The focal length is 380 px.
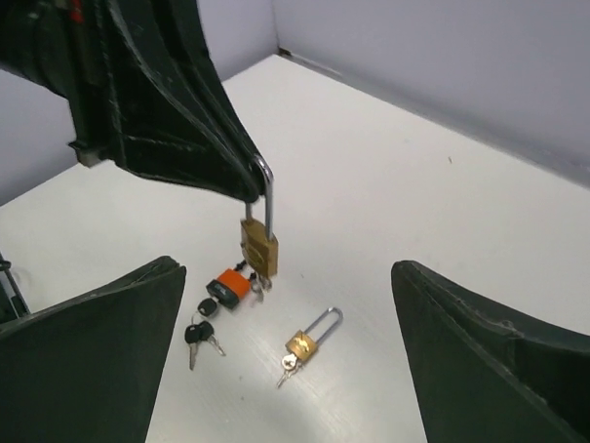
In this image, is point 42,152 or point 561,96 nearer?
point 561,96

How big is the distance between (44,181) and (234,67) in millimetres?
485

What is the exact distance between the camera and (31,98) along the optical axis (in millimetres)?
656

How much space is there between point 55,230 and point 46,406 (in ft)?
2.170

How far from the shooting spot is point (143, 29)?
6.83 inches

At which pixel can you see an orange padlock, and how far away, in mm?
(228,286), 504 mm

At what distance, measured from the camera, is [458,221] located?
555 mm

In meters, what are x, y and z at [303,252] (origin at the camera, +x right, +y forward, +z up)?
(0.013, 0.547, -0.044)

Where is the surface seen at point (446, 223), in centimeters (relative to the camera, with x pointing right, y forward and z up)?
(21.9, 55.4, -0.3)

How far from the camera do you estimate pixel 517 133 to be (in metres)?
0.634

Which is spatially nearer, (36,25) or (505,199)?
(36,25)

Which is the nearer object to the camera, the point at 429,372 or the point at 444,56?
the point at 429,372

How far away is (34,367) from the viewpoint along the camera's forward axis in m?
0.064

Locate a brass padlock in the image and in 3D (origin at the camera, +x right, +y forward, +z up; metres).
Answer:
(258, 246), at (-0.021, 0.228, -0.015)

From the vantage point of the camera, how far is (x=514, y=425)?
0.071 m

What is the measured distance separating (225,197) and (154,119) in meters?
0.427

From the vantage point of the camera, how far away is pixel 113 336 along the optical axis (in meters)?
0.092

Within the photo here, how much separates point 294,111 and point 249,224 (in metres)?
0.582

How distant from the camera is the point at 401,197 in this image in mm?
594

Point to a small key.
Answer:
(258,286)
